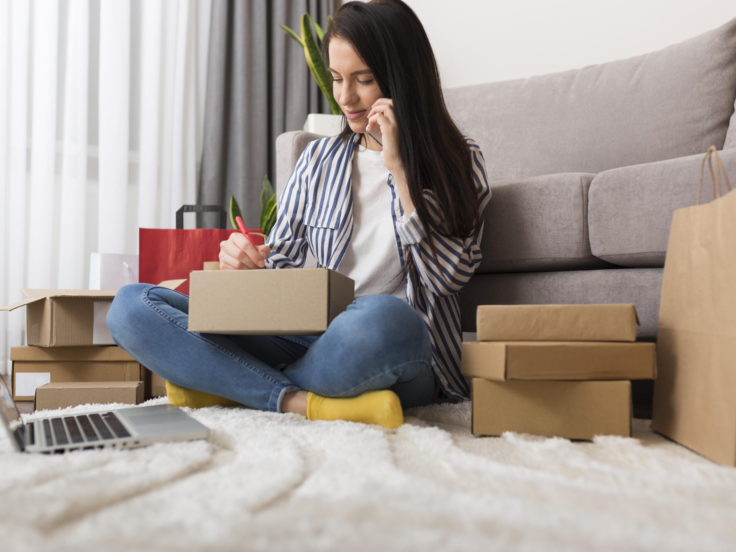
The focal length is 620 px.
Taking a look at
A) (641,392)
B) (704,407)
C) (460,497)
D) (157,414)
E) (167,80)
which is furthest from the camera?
(167,80)

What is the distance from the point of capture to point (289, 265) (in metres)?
1.26

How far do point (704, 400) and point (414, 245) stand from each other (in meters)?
0.54

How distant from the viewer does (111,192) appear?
7.38 feet

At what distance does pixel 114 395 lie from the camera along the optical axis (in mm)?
1248

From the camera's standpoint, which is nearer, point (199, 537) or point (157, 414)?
point (199, 537)

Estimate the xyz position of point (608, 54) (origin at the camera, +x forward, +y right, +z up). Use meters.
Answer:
(2.19, 0.85, 0.79)

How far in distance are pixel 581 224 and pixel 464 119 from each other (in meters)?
0.83

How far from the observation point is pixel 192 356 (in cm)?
105

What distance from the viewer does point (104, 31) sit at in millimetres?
2240

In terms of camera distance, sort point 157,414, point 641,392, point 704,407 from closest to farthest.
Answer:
1. point 704,407
2. point 157,414
3. point 641,392

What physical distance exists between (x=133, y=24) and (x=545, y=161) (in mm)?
1626

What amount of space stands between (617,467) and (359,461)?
11.3 inches

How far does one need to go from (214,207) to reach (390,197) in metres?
0.79

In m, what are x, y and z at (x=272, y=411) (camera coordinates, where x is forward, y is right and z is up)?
(1.03, -0.16, -0.22)

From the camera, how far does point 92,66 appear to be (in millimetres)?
2253

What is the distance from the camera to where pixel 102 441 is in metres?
0.73

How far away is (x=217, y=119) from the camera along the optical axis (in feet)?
8.25

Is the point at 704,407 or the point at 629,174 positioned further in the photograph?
the point at 629,174

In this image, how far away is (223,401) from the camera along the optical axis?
3.68 ft

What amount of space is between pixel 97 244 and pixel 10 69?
628 millimetres

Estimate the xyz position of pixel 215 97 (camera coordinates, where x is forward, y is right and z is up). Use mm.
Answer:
(2505, -610, 715)
